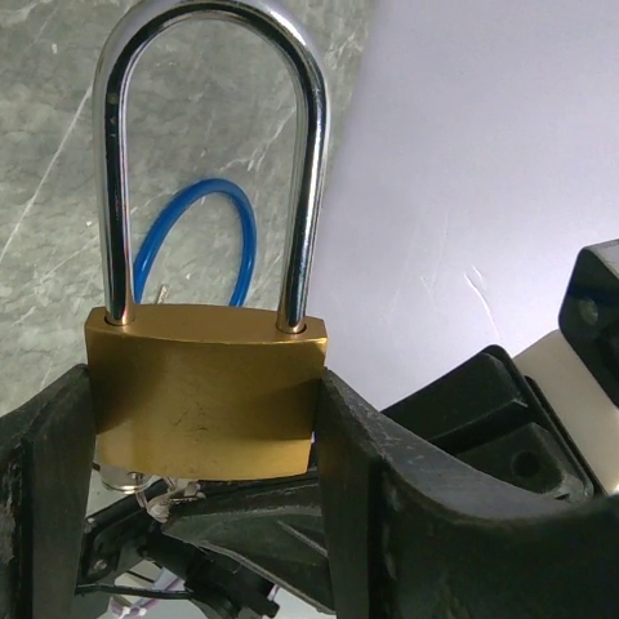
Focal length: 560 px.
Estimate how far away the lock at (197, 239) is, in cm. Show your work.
True size ≈ 4.5 cm
Edge pixels: (102, 238), (312, 241)
Size in the image = sqrt((312 - 102)^2 + (241 - 238)^2) = 210 px
Distance = focal length * true size / size in the image = 560 * 4.5 / 210 = 12.0 cm
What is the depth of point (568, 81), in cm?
60.5
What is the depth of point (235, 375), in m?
0.129
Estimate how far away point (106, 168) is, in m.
0.112
